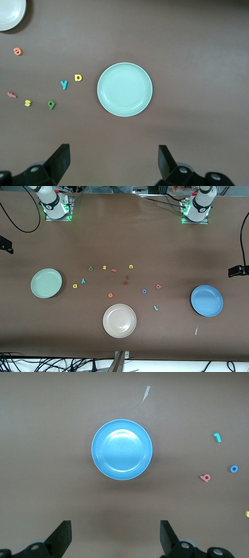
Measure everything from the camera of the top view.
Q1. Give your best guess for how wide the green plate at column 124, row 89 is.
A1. About 200 millimetres.

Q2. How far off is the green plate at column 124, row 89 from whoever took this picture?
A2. Its depth is about 561 millimetres.

